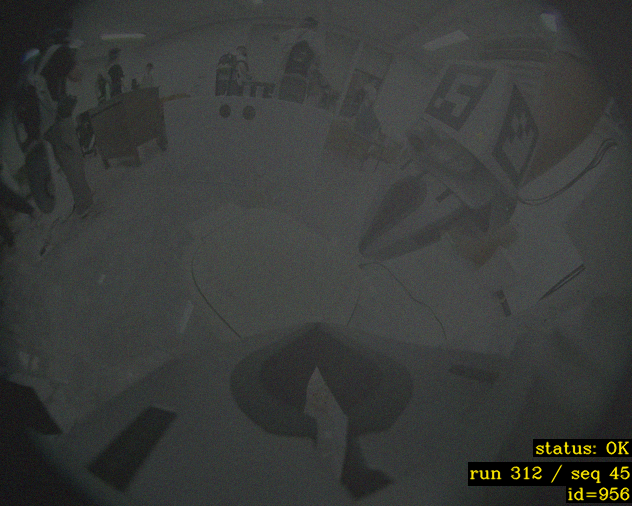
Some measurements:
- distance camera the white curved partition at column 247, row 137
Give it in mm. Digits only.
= 955
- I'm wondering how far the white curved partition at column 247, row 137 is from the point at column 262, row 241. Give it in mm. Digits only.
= 1215
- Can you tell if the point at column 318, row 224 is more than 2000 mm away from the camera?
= No.
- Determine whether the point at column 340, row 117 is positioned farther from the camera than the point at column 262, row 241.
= Yes.
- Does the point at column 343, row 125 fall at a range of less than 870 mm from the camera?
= No.
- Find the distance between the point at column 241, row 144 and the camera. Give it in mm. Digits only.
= 990
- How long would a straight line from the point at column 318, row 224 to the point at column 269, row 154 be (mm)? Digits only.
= 725
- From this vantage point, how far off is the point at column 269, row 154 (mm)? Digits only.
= 1059
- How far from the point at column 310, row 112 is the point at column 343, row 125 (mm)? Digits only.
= 1598
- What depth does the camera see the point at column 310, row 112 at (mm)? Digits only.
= 825
